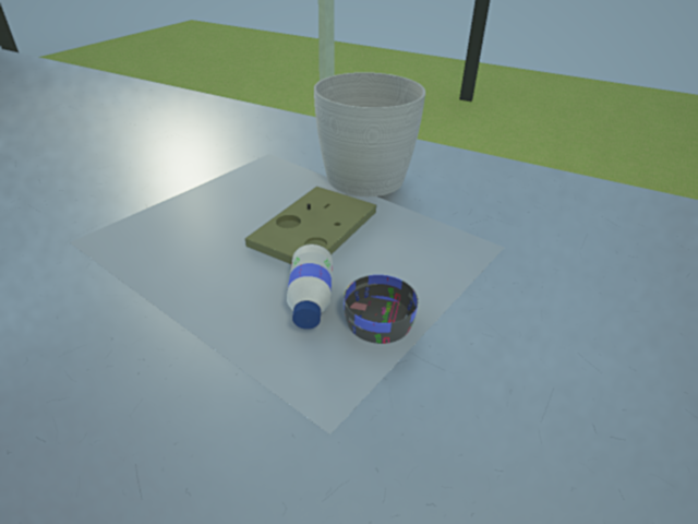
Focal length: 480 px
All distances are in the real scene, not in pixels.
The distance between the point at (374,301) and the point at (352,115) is 11 inches.
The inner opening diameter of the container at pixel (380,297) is 3 inches.
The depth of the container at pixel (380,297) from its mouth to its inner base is 1 inch.
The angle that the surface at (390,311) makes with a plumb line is 90°.
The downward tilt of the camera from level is 37°.
